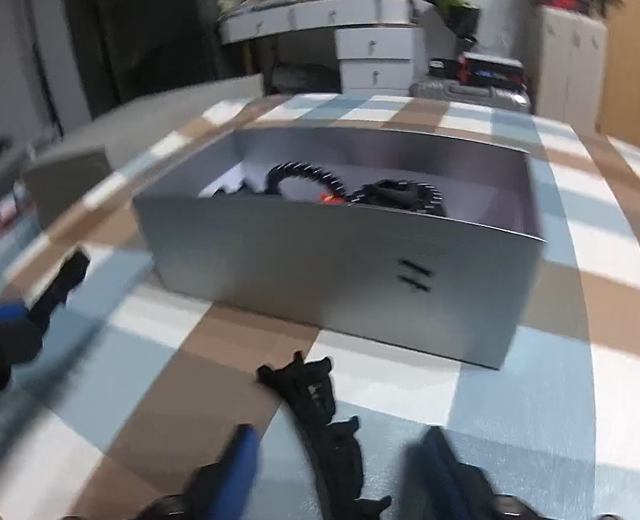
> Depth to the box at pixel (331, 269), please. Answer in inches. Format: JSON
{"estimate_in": 5.6}
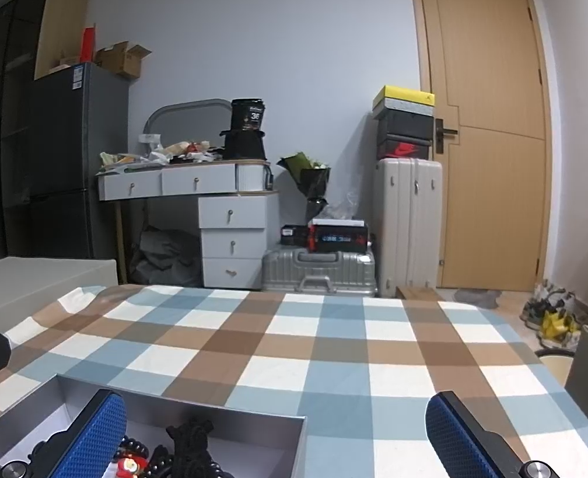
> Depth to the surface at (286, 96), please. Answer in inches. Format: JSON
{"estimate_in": 79.8}
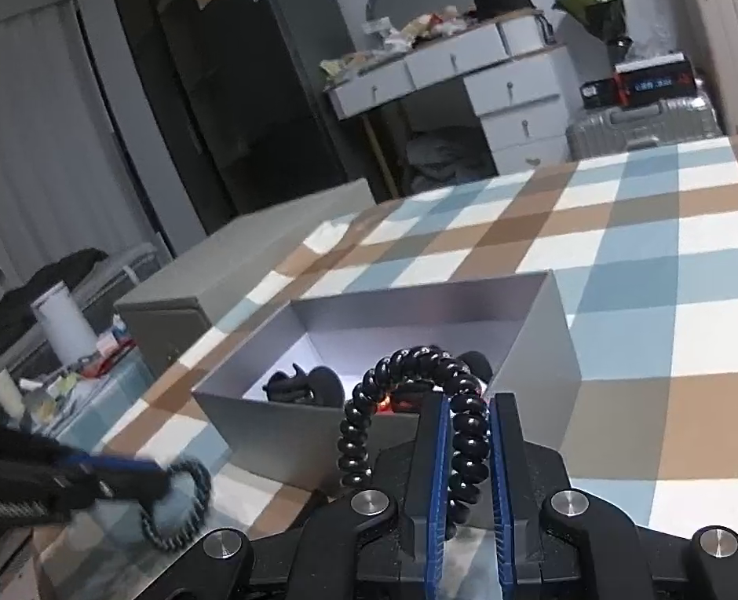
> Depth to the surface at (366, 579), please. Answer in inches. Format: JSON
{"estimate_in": 2.5}
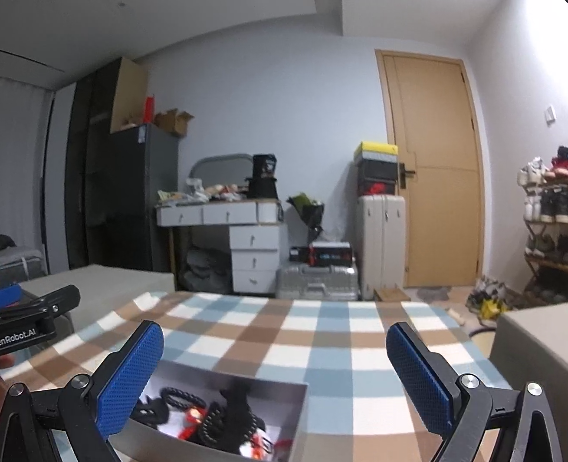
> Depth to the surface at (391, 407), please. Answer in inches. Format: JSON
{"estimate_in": 9.1}
